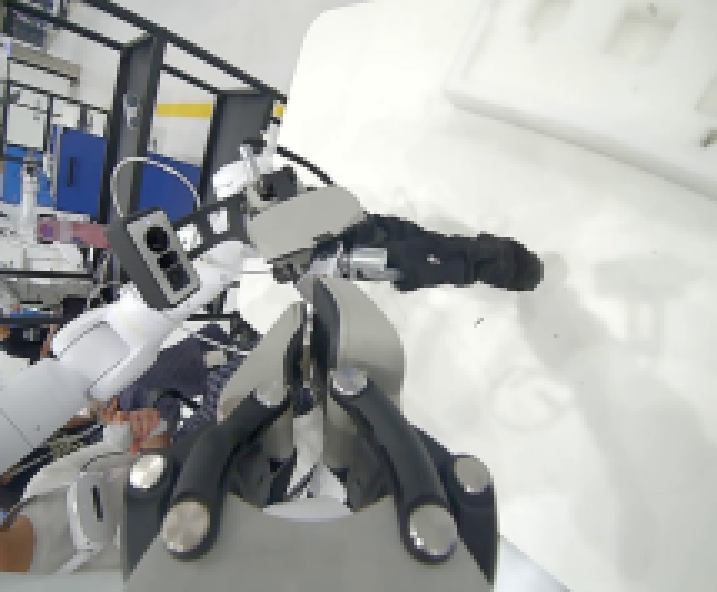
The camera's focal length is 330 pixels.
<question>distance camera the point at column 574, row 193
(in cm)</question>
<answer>35.2 cm</answer>
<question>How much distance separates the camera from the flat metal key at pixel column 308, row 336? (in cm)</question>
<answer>11.8 cm</answer>
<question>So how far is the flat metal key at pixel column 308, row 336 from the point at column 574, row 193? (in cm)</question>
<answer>35.6 cm</answer>
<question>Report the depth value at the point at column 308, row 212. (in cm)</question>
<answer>17.2 cm</answer>
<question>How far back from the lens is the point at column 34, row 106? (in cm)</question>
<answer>319.8 cm</answer>
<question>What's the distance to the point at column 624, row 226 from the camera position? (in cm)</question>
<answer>32.7 cm</answer>
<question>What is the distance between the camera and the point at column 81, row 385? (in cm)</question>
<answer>37.3 cm</answer>
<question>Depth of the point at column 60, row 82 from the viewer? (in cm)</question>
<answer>365.5 cm</answer>
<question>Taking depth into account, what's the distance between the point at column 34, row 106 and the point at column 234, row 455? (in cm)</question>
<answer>537.1 cm</answer>
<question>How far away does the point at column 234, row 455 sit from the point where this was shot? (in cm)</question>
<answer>6.6 cm</answer>
